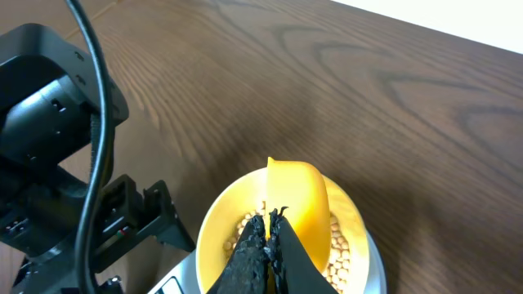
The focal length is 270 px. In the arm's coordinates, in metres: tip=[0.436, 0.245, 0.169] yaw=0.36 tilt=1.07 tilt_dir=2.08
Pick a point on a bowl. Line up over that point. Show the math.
Bowl: at (239, 200)
Where the gripper would land: below the image
Error right in the image ≈ -0.045 m
Error up in the image ≈ 0.065 m
Image right, in the arm's axes = (cos(yaw), sin(yaw)) = (cos(0.36), sin(0.36)) = (0.936, 0.352)
Image up, in the arm's axes = (-sin(yaw), cos(yaw)) = (-0.352, 0.936)
Move = error right × image right + error up × image up = -0.045 × (0.936, 0.352) + 0.065 × (-0.352, 0.936) = (-0.065, 0.045) m
New position = tip + move = (0.436, 0.245) + (-0.065, 0.045) = (0.371, 0.290) m
Distance to move = √((-0.065)² + 0.045²) = 0.079 m
Lined up already (within 0.02 m)? 0.079 ≥ 0.02, so no
